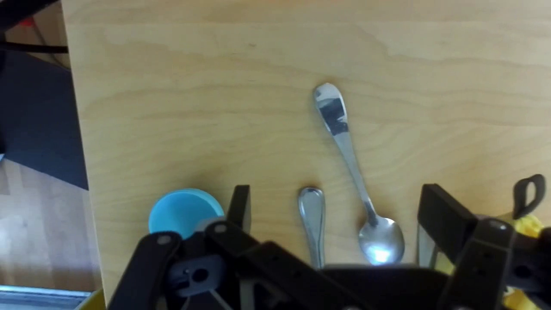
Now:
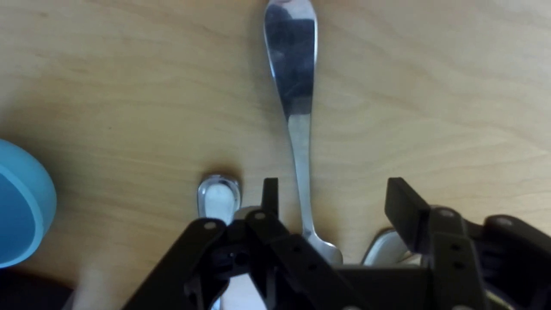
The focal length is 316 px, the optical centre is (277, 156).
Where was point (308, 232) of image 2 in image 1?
[372, 217]
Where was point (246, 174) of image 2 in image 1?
[323, 184]
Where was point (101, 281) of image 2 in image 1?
hidden
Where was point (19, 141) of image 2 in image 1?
[203, 192]
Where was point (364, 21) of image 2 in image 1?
[363, 86]
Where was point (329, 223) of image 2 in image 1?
[384, 208]
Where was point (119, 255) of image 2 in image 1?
hidden
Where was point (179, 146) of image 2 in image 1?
[283, 176]
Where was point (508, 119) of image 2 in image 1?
[469, 113]
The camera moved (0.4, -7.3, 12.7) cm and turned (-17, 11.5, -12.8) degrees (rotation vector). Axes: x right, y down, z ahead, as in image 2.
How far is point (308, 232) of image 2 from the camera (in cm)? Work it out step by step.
In image 1: (372, 217)
Lens distortion: small
With the camera's turn undone = (372, 217) rotated by (17, -11.5, 12.8) degrees = (300, 134)
Parallax in y = 134 - 232 = -98 px
Pixels from centre = 134 - 156 = -22 px
Depth = (focal length · move down - pixels from centre · move ahead) / parallax = (316 · (-7.3) - (-22) · 12.7) / (-98) = (-2306.8 - (-279.4)) / (-98) = -2027.4 / (-98) = 20.7 cm
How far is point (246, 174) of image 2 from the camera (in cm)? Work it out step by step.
In image 1: (323, 184)
Lens distortion: small
With the camera's turn undone = (323, 184) rotated by (17, -11.5, 12.8) degrees = (263, 92)
Parallax in y = 92 - 174 = -82 px
Pixels from centre = 92 - 156 = -64 px
Depth = (focal length · move down - pixels from centre · move ahead) / parallax = (316 · (-7.3) - (-64) · 12.7) / (-82) = (-2306.8 - (-812.8)) / (-82) = -1494 / (-82) = 18.2 cm
